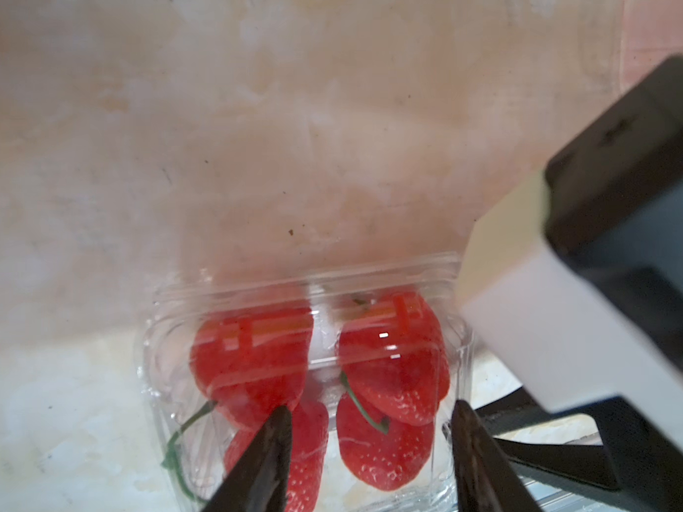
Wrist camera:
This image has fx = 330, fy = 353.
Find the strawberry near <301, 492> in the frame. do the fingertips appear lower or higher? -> higher
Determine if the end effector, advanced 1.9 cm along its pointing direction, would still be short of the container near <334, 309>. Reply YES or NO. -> YES
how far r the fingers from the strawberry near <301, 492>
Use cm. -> 3.9 cm
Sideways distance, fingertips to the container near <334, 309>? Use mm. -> 13 mm left
